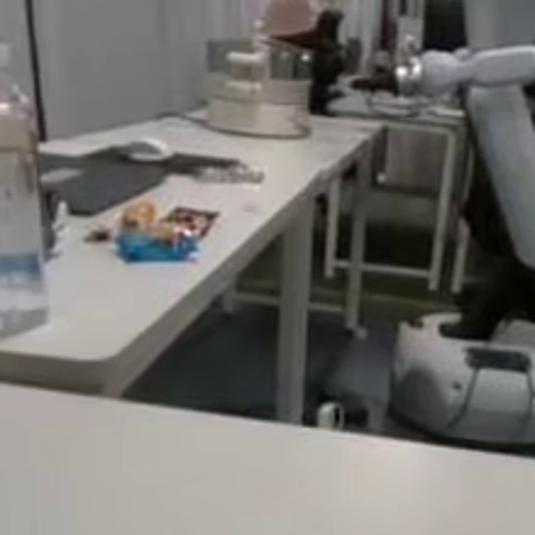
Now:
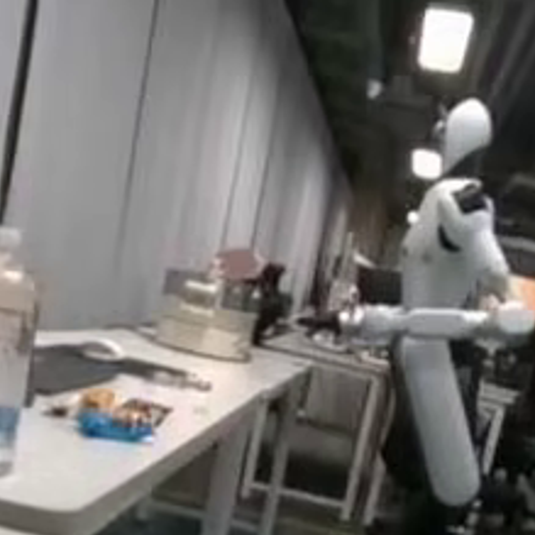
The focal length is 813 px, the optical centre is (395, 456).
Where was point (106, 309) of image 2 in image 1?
[159, 90]
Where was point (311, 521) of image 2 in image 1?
[399, 295]
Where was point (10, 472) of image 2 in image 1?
[47, 320]
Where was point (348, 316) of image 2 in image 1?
[405, 70]
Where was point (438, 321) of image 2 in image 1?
[508, 62]
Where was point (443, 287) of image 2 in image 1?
[512, 17]
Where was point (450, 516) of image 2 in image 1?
out of view
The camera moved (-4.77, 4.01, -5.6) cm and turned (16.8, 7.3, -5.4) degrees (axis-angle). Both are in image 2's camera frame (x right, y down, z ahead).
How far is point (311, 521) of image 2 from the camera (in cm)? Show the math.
In image 1: (399, 295)
Lens distortion: small
With the camera's turn undone = (399, 295) rotated by (-16.8, -7.3, 5.4) degrees = (299, 532)
Shift in x = 299 - 311 = -12 px
Pixels from centre = 299 - 395 = -96 px
Depth = (focal length * move right - pixels from centre * move ahead) / shift = (813 * (-4.77) - (-96) * (-5.6)) / (-12) = (-3878.01 - 537.6) / (-12) = -4415.61 / (-12) = 368.0 cm
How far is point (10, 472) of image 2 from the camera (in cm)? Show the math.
In image 1: (47, 320)
Lens distortion: small
With the camera's turn undone = (47, 320) rotated by (-16.8, -7.3, 5.4) degrees = (-74, 520)
Shift in x = -74 - 10 = -84 px
Pixels from centre = -74 - 395 = -469 px
Depth = (focal length * move right - pixels from centre * move ahead) / shift = (813 * (-4.77) - (-469) * (-5.6)) / (-84) = (-3878.01 - 2626.4) / (-84) = -6504.41 / (-84) = 77.4 cm
